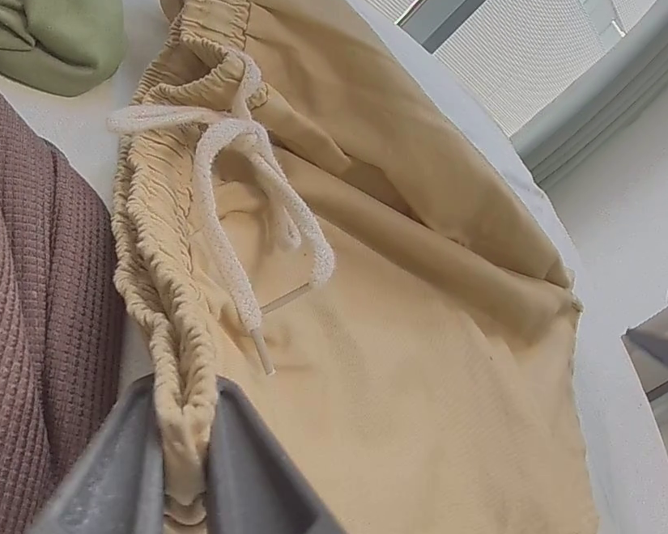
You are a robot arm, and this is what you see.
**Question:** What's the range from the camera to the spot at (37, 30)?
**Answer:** The spot at (37, 30) sits about 0.111 m away.

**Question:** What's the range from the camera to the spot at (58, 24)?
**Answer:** The spot at (58, 24) sits about 0.116 m away.

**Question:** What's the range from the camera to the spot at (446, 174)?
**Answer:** The spot at (446, 174) sits about 0.229 m away.

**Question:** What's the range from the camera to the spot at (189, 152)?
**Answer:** The spot at (189, 152) sits about 0.130 m away.

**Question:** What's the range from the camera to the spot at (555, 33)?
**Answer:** The spot at (555, 33) sits about 1.460 m away.

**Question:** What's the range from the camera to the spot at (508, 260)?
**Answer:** The spot at (508, 260) sits about 0.309 m away.

